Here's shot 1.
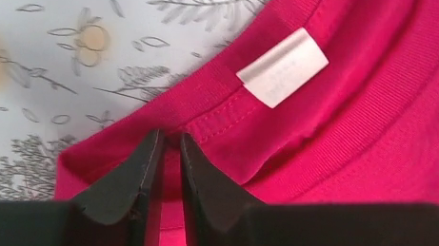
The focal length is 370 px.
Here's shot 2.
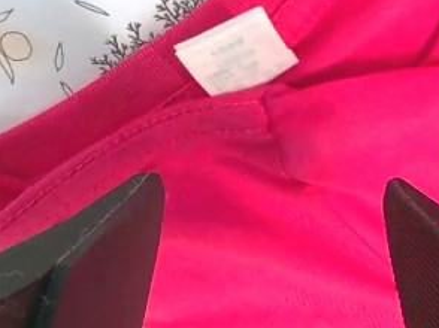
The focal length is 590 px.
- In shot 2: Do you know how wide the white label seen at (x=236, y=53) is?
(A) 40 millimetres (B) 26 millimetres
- B
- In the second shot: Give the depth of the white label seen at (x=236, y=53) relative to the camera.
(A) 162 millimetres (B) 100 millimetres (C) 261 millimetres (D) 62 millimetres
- A
